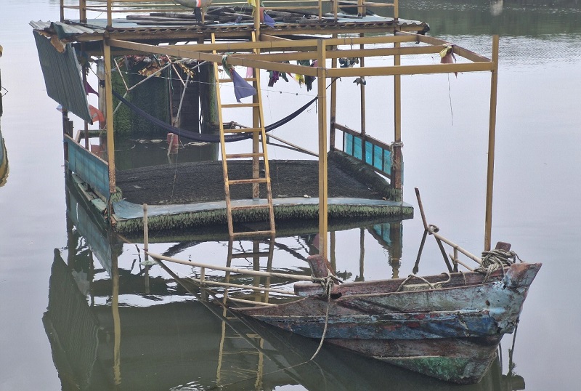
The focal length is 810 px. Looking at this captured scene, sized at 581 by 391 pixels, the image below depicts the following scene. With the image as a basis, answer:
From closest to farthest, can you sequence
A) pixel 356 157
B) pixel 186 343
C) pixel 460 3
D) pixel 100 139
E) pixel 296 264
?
pixel 186 343
pixel 296 264
pixel 356 157
pixel 100 139
pixel 460 3

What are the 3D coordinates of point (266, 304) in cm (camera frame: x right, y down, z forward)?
(-25, 113, 842)

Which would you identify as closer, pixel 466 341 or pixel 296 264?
pixel 466 341

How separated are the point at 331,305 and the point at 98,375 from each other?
7.84ft

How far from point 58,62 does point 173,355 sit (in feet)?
21.3

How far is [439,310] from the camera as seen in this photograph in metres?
7.01

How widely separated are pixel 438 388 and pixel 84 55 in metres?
8.22

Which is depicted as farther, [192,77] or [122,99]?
[192,77]

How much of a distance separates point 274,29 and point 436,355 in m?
6.44

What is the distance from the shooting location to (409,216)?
480 inches

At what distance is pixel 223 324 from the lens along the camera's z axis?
28.9ft

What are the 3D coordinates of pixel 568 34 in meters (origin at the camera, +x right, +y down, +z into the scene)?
(11.85, -6.86, 34.72)

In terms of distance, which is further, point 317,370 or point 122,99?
point 122,99

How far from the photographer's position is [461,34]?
34.9 meters

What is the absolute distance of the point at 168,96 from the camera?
61.5 ft

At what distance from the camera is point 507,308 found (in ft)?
22.3

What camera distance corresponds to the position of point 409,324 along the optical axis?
7184 mm

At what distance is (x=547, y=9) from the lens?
42812 mm

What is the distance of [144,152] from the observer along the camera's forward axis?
17.9 metres

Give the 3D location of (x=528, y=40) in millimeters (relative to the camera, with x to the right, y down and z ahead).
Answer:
(9900, -6454, 33875)

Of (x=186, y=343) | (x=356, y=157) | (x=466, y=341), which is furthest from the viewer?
(x=356, y=157)

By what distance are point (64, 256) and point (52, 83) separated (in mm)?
3986

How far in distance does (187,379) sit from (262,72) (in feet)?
64.2
